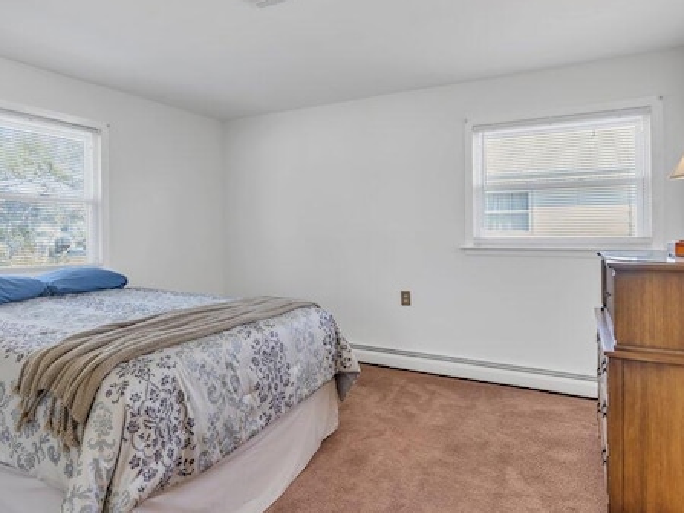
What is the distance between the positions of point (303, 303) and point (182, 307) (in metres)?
0.68

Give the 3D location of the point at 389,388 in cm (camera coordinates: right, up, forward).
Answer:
(34, -96, 341)

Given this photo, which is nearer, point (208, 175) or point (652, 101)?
point (652, 101)

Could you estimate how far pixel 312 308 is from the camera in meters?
2.61

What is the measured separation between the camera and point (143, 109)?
3792 millimetres

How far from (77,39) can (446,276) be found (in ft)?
9.93

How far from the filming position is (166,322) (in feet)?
6.61

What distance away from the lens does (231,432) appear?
1758mm

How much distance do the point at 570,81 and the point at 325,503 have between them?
10.2ft

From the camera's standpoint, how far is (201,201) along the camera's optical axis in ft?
14.5

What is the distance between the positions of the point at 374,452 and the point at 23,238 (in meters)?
2.69

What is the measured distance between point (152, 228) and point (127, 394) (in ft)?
9.16

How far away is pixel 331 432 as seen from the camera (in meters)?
2.62

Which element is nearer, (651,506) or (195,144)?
(651,506)

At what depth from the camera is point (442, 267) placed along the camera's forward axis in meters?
3.73

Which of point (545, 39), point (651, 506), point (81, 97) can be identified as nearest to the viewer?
point (651, 506)

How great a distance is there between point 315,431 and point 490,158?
2.40 metres

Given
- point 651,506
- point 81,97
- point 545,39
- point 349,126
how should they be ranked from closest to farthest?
point 651,506, point 545,39, point 81,97, point 349,126

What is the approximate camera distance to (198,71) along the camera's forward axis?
10.4 feet

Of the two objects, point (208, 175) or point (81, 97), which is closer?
point (81, 97)

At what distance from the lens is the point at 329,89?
3.69 meters

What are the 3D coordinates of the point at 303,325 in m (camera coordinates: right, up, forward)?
(-0.20, -0.35, 2.37)

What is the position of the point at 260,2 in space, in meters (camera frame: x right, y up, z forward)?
(-0.41, 1.27, 2.22)
